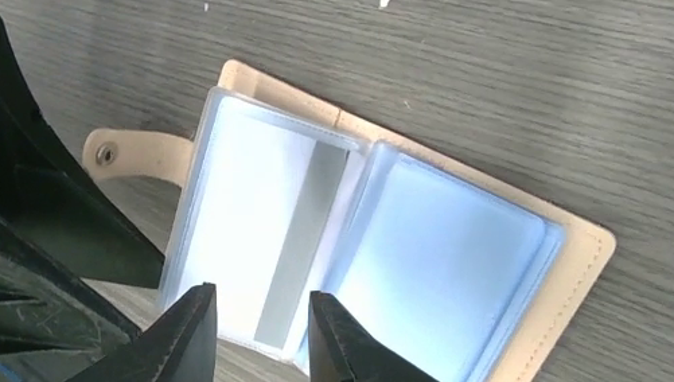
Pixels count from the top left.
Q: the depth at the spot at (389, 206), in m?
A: 0.214 metres
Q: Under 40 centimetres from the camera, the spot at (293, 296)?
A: Yes
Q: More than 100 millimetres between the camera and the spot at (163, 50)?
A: Yes
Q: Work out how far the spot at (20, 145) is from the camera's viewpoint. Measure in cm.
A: 20.3 centimetres
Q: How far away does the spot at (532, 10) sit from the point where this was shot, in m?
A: 0.194 metres
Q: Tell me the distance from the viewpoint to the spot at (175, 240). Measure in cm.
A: 25.3 centimetres
